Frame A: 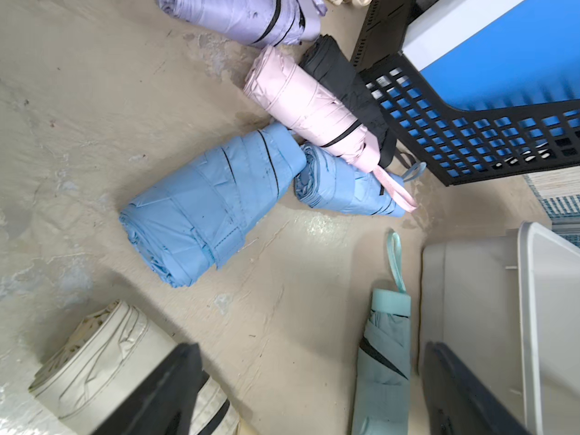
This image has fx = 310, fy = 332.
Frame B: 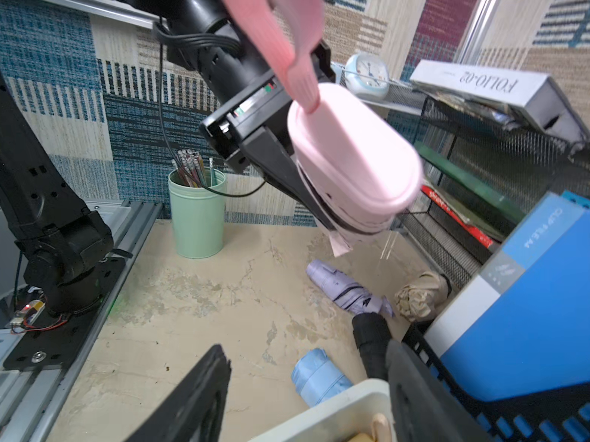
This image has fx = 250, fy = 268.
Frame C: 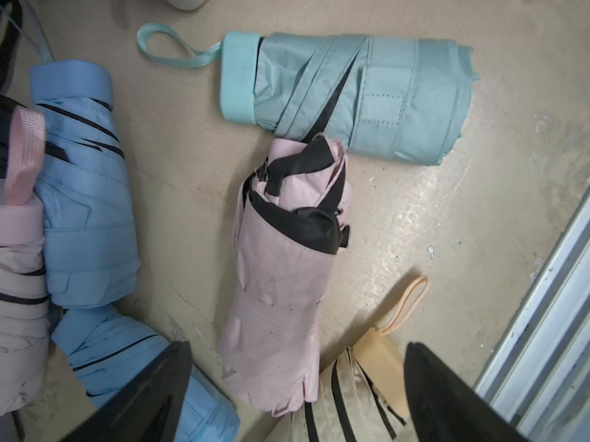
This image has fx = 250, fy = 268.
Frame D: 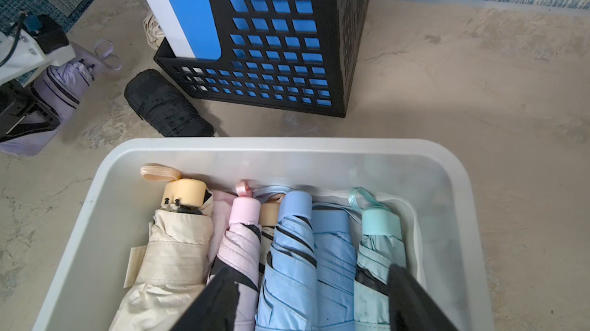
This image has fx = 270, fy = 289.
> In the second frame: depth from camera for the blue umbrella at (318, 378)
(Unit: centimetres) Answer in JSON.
{"answer_cm": 35}
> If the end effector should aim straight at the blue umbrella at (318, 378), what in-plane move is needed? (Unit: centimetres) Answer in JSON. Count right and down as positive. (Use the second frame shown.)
{"right_cm": 1, "down_cm": 26}
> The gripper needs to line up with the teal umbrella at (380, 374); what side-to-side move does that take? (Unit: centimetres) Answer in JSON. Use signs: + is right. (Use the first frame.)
{"right_cm": 7}
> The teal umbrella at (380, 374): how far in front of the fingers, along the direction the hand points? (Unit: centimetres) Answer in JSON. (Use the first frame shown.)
{"answer_cm": 14}
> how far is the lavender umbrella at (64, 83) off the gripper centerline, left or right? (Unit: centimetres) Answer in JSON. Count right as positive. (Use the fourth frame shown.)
{"right_cm": -33}
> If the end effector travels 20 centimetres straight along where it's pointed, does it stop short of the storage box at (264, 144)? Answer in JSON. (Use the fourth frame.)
{"answer": false}
